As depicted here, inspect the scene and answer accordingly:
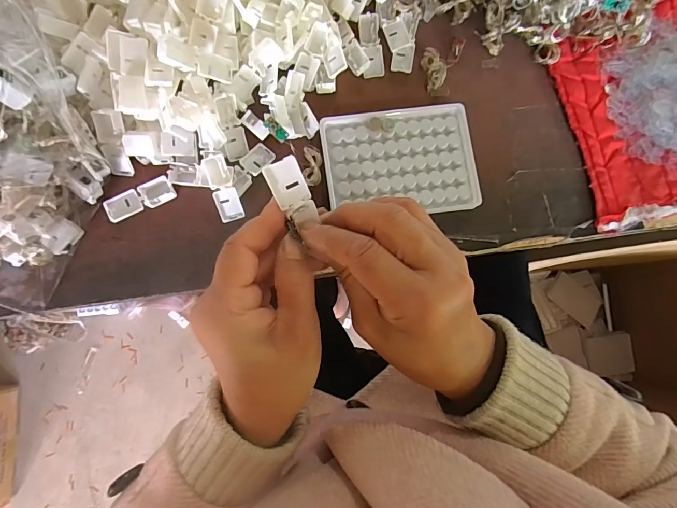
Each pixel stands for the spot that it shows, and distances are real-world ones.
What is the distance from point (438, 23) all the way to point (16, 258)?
1.388 feet

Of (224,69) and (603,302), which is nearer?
(224,69)

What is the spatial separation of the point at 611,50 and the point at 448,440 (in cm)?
39.3

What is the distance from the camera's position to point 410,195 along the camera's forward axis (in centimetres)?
34.9

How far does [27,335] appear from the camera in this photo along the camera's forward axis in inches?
37.86

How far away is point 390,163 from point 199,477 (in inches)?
10.66

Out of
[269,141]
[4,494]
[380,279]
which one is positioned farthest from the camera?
[4,494]

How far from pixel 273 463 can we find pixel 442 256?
15.2cm

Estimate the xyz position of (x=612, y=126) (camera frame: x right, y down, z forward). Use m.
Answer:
(0.257, -0.120, 0.376)

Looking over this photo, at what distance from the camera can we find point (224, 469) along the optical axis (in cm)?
22.9

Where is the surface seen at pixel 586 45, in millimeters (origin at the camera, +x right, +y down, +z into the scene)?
(234, -197, 378)

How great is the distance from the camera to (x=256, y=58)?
33.1cm

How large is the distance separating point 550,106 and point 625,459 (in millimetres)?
299

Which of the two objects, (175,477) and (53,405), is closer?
(175,477)

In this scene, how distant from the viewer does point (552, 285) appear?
1005mm

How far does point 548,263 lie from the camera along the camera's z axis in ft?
1.972

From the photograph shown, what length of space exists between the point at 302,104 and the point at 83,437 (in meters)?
1.071

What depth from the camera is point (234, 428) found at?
0.231 m

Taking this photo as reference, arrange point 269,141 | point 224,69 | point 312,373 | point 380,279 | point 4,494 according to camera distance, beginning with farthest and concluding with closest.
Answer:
point 4,494 → point 269,141 → point 224,69 → point 312,373 → point 380,279

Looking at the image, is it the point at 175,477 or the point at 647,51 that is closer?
the point at 175,477

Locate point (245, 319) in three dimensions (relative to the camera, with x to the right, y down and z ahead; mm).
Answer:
(-48, 34, 206)

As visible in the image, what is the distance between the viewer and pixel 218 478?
0.232 meters

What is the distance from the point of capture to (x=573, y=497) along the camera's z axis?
0.194m
